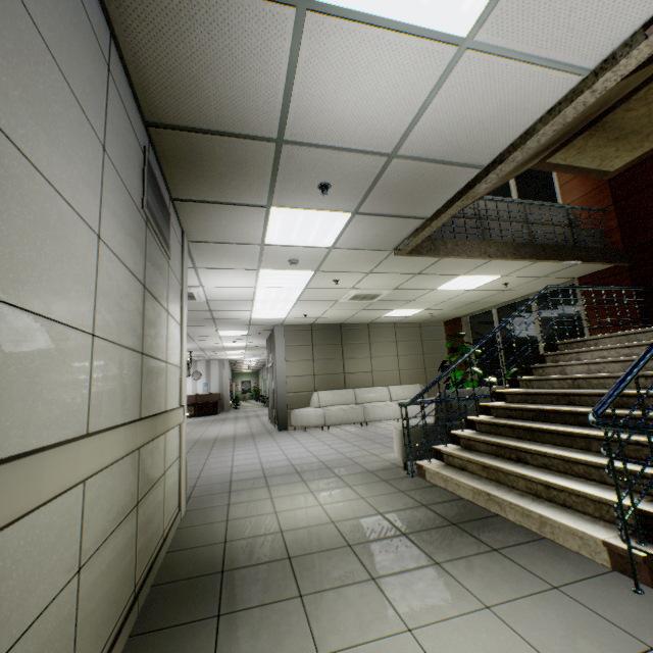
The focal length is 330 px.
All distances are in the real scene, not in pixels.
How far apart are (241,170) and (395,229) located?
2179 mm

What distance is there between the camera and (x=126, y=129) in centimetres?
203

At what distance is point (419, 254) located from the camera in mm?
5074

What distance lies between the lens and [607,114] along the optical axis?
16.3 feet

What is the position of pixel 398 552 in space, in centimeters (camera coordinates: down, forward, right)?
(176, 254, 56)

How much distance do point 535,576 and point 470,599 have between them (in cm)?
52

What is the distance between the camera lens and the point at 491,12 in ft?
5.94

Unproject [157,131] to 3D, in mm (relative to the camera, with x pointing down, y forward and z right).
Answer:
(-1480, 2473, -1279)

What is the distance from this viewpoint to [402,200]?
12.0ft

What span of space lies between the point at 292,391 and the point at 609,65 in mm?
9375

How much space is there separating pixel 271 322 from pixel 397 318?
13.5 ft

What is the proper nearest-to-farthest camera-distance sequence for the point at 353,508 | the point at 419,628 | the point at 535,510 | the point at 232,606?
the point at 419,628 < the point at 232,606 < the point at 535,510 < the point at 353,508

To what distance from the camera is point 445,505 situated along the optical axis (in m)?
3.40

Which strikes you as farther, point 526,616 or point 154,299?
point 154,299

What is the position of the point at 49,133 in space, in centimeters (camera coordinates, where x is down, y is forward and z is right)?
(-70, 119, -101)

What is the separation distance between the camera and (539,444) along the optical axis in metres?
3.55

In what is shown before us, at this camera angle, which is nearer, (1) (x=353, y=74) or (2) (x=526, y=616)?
(2) (x=526, y=616)

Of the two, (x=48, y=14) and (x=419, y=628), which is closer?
(x=48, y=14)

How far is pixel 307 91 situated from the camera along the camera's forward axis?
2221 mm

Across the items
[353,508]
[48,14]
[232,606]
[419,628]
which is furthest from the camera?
[353,508]

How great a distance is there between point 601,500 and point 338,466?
3.50 meters

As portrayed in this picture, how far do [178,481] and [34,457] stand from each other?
2909mm

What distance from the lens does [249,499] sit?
3.98 m
